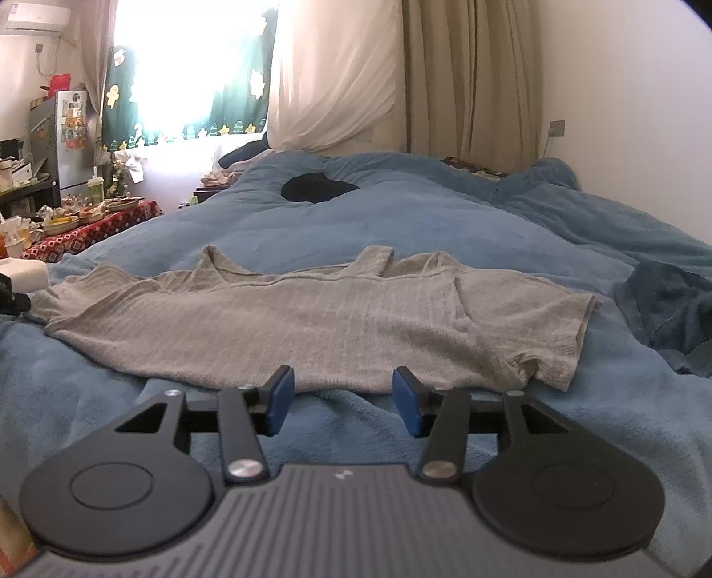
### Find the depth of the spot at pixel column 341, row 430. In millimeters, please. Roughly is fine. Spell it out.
One hundred eighty-two millimetres.

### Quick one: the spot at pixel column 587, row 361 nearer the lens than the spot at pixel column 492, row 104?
Yes.

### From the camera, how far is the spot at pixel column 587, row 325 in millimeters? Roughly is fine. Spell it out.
Two hundred ten millimetres.

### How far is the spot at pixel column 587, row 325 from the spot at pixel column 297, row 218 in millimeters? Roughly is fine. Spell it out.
Six hundred fifty-three millimetres.

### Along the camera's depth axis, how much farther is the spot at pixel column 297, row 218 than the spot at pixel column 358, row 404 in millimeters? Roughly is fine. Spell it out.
Five hundred fifty-three millimetres.

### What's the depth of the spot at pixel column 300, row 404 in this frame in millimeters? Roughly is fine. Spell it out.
Two hundred four millimetres.

